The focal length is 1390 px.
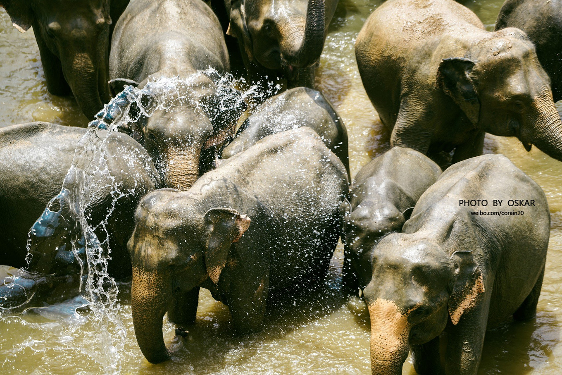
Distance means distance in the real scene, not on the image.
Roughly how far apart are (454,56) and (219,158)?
216 centimetres

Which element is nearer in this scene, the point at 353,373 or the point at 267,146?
the point at 353,373

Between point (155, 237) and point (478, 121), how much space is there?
420cm

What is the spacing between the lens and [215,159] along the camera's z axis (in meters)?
11.4

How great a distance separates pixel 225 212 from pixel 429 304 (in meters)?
1.80

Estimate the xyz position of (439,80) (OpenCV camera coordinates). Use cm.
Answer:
(134, -90, 1167)

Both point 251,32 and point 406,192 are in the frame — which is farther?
point 251,32

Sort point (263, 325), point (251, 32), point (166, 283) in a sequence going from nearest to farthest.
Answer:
point (166, 283), point (263, 325), point (251, 32)

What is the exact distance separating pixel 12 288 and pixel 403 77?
4.06 meters

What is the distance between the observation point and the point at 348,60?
57.9 feet

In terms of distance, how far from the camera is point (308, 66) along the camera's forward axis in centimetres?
1243

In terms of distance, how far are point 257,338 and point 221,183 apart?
1.11 meters

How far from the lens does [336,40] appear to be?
719 inches

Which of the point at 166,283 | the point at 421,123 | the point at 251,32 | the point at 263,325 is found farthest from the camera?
the point at 251,32

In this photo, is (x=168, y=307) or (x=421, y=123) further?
(x=421, y=123)

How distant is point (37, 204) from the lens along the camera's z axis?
9977mm

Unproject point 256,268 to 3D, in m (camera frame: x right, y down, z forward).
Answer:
(-0.17, 0.55, 9.43)

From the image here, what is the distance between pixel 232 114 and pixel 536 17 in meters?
2.98

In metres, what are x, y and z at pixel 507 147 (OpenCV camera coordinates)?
(2.34, -0.41, 14.34)

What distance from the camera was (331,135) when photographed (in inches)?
476

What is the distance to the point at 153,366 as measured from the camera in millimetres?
8812

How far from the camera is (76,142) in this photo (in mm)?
10328

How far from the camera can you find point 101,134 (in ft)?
35.7
